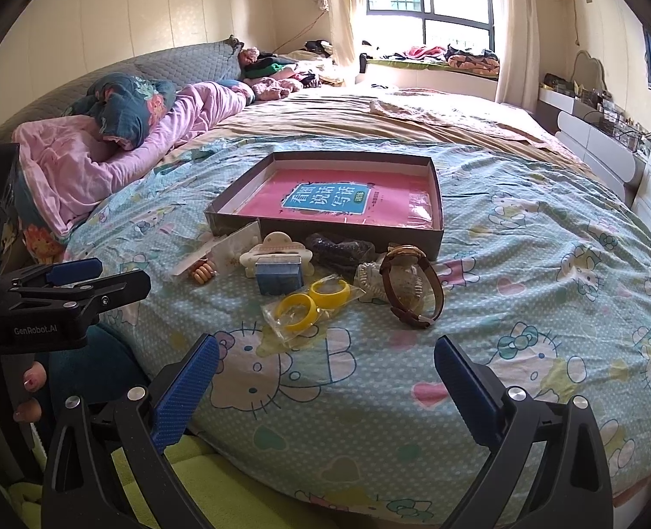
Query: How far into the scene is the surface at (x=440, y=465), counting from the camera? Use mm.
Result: 135
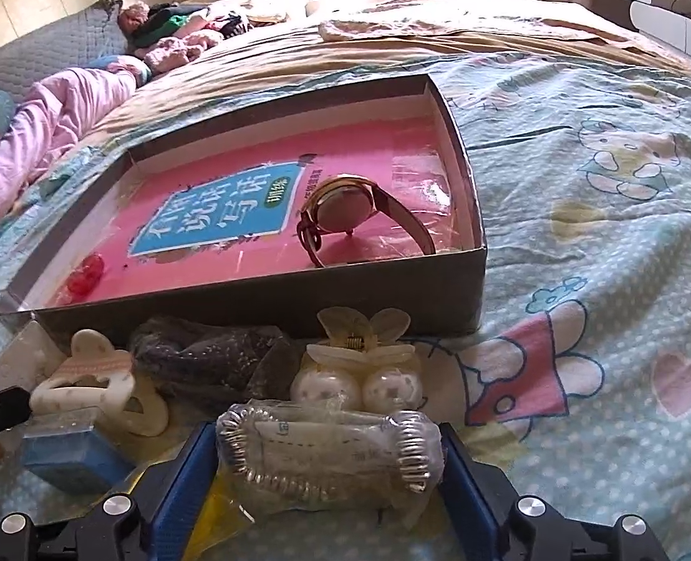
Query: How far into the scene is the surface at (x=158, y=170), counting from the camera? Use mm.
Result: 352
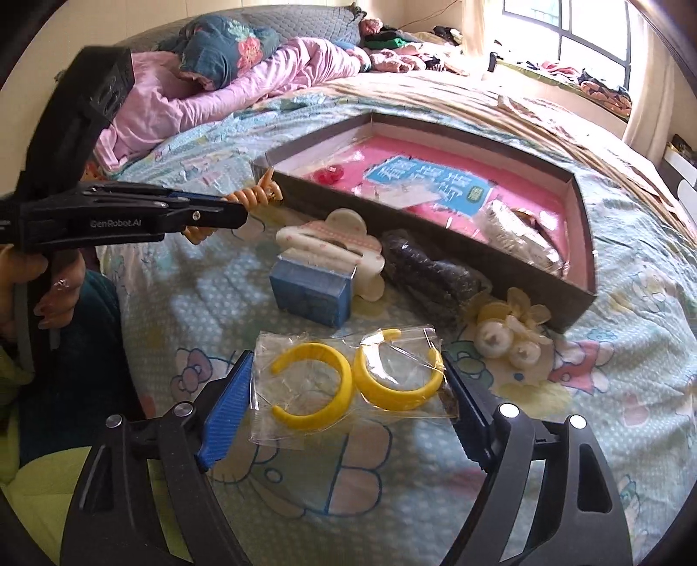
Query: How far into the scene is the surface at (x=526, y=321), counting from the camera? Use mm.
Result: 124
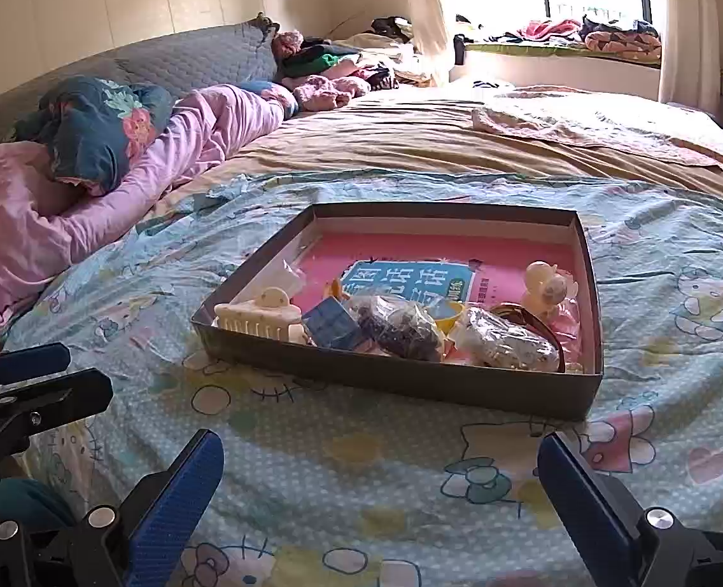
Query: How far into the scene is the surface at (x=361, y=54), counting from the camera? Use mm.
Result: 1943
